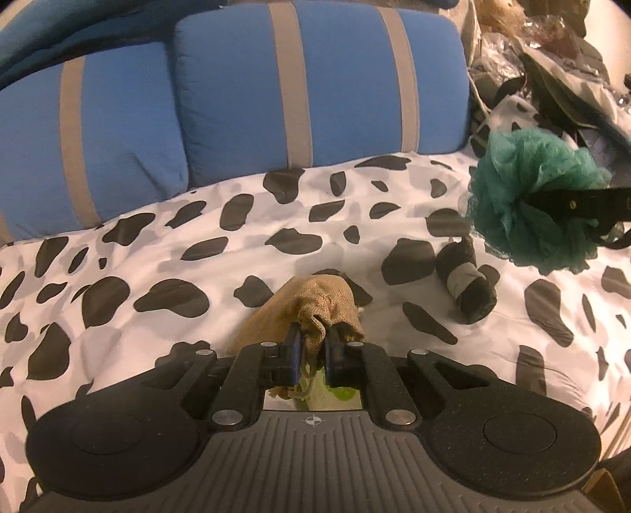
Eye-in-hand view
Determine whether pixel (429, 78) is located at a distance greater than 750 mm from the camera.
No.

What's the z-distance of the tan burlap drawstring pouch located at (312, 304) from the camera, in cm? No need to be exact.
Close to 14 cm.

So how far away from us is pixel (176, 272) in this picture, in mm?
Around 309 mm.

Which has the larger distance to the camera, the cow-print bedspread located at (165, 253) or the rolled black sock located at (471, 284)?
The cow-print bedspread, it's more distant.

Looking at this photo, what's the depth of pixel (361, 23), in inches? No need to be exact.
The depth is 15 in.

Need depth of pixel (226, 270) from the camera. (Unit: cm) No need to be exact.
33 cm or so.

